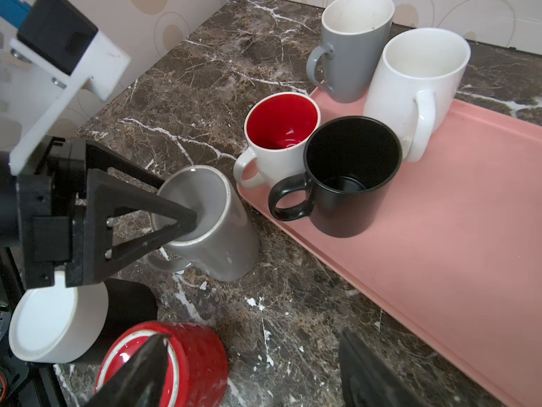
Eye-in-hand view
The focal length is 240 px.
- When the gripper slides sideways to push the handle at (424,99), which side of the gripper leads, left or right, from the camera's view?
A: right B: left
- A
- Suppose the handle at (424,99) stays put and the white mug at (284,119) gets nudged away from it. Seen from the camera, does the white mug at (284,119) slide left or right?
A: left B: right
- A
